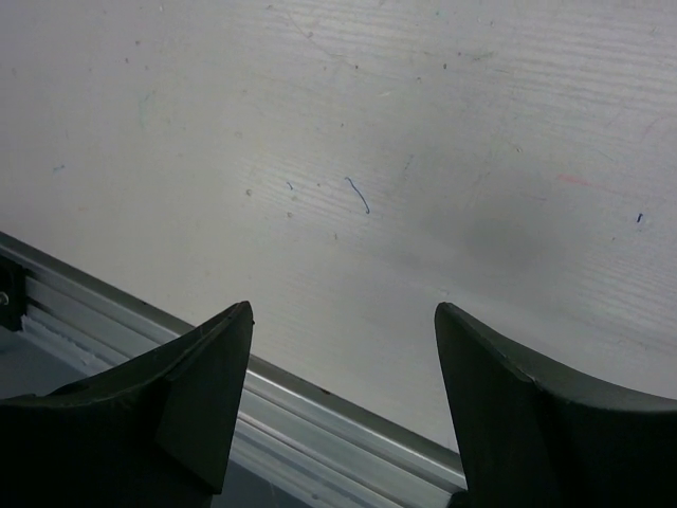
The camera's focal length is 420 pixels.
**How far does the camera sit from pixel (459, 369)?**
approximately 12.0 cm

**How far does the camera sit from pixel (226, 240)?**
approximately 28.0 cm

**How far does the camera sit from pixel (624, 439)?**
approximately 5.0 cm

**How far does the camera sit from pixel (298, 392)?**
approximately 28.9 cm

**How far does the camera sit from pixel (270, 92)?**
approximately 23.9 cm

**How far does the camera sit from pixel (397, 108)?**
approximately 21.3 cm

